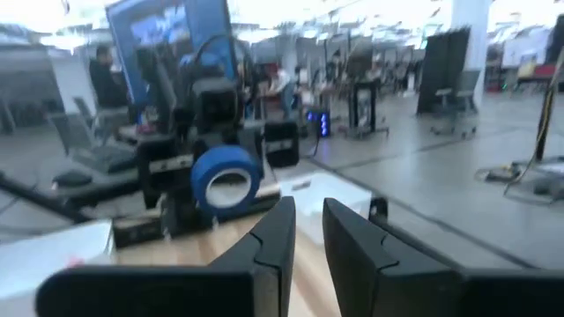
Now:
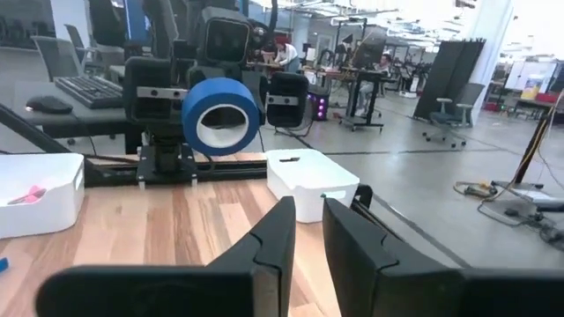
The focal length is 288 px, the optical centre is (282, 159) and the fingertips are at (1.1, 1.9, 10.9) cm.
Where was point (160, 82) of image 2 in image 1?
[168, 154]
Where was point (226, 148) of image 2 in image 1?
[235, 206]
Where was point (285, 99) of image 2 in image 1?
[280, 143]
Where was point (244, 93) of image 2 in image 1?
[242, 157]
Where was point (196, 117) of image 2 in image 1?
[204, 187]
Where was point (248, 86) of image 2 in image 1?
[244, 146]
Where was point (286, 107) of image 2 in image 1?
[283, 151]
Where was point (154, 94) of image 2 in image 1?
[164, 168]
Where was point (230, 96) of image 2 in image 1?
[230, 163]
